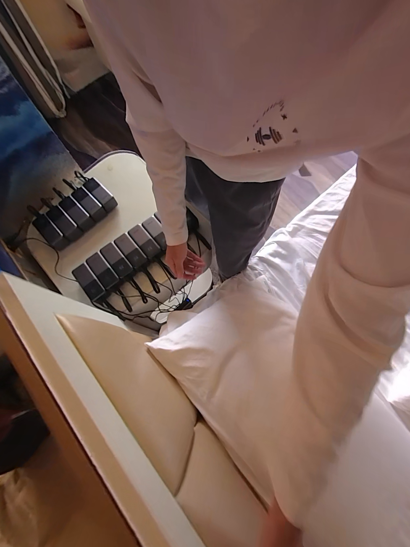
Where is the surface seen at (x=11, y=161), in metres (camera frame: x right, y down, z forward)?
(-0.631, -0.367, 0.775)

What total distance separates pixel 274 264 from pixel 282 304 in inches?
6.90

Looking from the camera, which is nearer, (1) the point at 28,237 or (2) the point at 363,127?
(2) the point at 363,127

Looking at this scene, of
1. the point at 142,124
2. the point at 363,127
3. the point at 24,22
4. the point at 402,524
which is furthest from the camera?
the point at 24,22

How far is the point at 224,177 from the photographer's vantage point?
1.498ft

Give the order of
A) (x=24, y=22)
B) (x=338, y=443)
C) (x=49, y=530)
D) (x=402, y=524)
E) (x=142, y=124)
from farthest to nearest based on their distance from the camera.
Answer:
(x=24, y=22) > (x=49, y=530) > (x=402, y=524) > (x=142, y=124) > (x=338, y=443)

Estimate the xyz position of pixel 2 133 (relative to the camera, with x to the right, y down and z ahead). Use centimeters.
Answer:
(-60.5, -41.8, 71.0)

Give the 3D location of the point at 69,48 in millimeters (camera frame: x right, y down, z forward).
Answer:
(-802, -1329, 1403)

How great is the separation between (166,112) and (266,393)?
0.607 meters

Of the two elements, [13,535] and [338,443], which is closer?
[338,443]

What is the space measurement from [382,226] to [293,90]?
0.448ft

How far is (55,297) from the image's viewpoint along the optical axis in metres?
0.429

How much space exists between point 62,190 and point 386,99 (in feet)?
3.256

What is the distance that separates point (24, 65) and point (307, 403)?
192.8 cm

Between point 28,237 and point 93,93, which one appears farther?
point 93,93

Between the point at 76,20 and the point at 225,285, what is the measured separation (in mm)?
1843

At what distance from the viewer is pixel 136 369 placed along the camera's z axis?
522 mm

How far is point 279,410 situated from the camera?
0.540 m

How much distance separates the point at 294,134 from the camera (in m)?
0.220

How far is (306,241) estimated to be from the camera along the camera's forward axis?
873 mm

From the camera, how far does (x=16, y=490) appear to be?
2.197ft

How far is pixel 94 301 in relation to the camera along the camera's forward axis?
72.3cm

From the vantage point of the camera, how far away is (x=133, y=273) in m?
0.756
